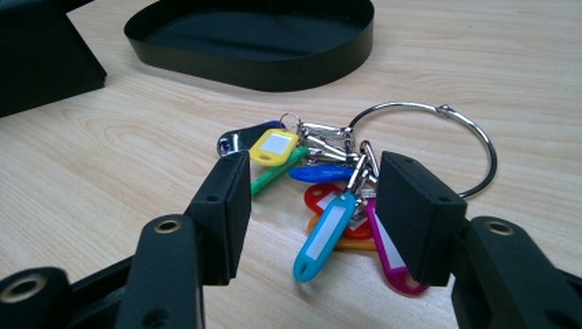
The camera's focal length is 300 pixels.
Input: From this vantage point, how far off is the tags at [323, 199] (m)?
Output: 0.167 meters
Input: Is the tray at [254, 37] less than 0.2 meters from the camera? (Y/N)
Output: N
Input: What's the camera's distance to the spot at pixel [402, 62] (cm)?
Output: 25.9 centimeters
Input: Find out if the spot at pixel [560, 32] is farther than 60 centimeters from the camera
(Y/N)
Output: N
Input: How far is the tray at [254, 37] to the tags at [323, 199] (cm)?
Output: 24.3 centimeters
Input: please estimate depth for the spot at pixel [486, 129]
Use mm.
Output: 191 millimeters
